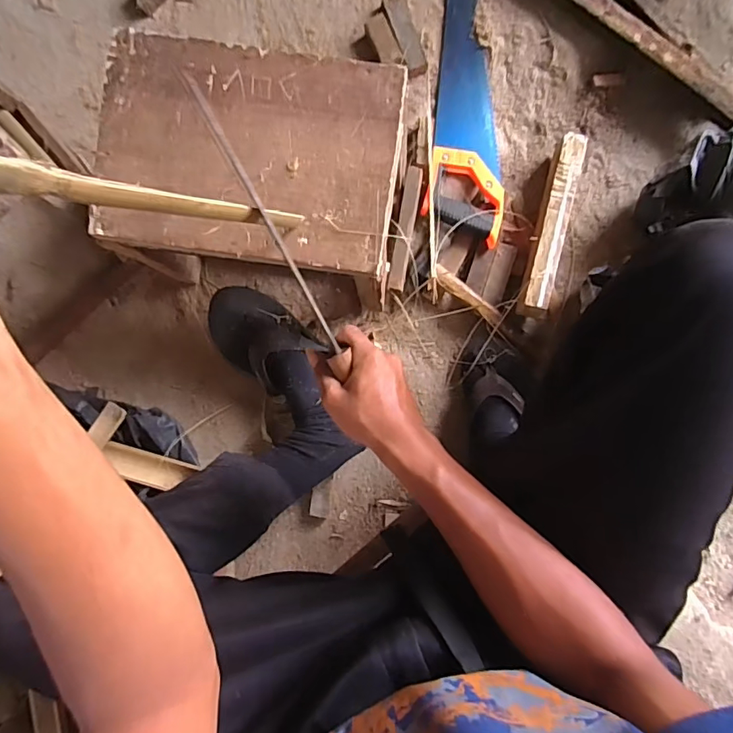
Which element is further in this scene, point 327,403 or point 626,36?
point 626,36

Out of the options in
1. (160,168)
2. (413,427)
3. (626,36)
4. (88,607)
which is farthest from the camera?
(626,36)

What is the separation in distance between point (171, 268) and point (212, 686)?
0.535m

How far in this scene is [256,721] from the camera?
0.436 m

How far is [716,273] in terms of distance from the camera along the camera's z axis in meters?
0.324

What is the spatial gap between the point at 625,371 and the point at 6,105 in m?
0.907

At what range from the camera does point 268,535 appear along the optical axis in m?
0.778

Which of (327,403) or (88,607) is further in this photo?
(327,403)

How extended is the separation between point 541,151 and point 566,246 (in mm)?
155

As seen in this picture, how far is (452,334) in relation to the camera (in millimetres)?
791

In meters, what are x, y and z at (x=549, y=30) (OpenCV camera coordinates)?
(0.273, -0.487, 0.774)

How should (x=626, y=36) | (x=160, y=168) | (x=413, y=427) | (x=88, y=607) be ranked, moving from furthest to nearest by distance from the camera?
(x=626, y=36) > (x=160, y=168) > (x=413, y=427) > (x=88, y=607)

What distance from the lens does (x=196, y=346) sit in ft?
2.548

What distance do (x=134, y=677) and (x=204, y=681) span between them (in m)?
0.052

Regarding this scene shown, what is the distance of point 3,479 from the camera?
0.635ft

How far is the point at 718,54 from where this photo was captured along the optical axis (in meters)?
0.781

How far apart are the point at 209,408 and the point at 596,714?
642 mm

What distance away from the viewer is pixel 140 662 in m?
0.260

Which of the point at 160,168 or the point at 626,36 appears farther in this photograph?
the point at 626,36

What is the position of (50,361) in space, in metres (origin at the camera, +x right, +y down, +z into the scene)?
(-0.475, -0.001, 0.772)

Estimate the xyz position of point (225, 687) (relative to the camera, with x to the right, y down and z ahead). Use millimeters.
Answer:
(-136, 315, 455)

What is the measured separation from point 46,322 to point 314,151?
1.676ft

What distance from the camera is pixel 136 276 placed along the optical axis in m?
0.790
